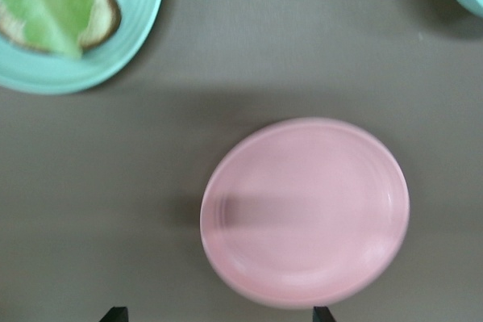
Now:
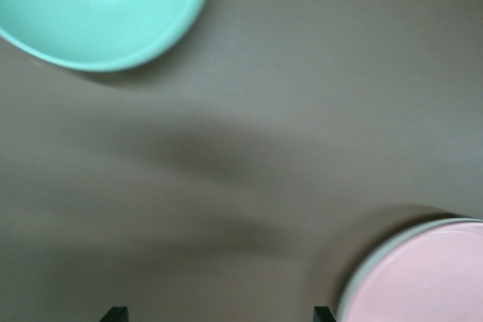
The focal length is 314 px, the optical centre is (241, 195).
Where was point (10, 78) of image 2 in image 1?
[397, 49]
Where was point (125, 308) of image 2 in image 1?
on the gripper
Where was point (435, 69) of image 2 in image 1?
out of view
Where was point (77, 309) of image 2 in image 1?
[419, 237]
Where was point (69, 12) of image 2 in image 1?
out of view
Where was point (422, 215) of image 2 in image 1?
out of view
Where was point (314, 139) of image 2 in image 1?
out of view
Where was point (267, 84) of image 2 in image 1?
out of view
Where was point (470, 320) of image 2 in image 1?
out of view
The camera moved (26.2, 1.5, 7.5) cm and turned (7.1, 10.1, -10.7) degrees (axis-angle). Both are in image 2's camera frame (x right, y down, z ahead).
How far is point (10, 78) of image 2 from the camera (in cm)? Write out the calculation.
Match in image 1: (397, 49)
Lens distortion: small
With the camera's turn undone = (397, 49) rotated by (-7.1, -10.1, 10.7) degrees = (346, 125)
Shift in x = 346 - 10 = 336 px
Pixels from centre = 346 - 241 = 105 px
Depth = (focal length · move right - pixels from centre · move ahead) / shift = (314 · 26.2 - 105 · 7.5) / 336 = (8226.8 - 787.5) / 336 = 7439.3 / 336 = 22.1 cm
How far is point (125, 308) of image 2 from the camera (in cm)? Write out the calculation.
Match in image 1: it moves with the camera, so can't triangulate
Estimated depth ≈ 14.9 cm
